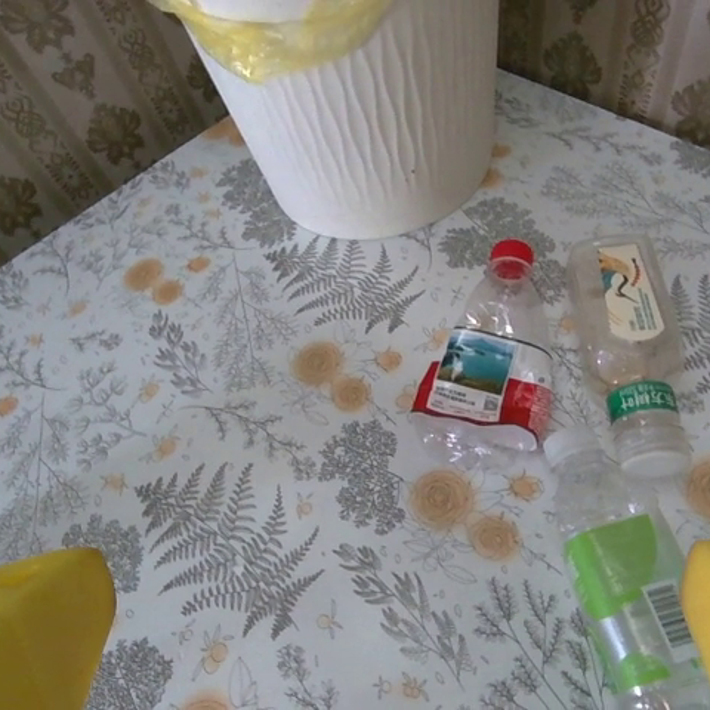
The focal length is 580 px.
Right now, the red-label bottle at (481,376) is 0.294 meters from the gripper tips.
Your fingertips get to the green-label bottle at (620,592) if you move the hand 0.112 meters to the right, 0.151 meters down and 0.133 meters forward.
The move that takes the tool tip to the bin at (357,133), in its own frame, is 0.022 meters to the left, 0.040 meters up and 0.374 meters forward.
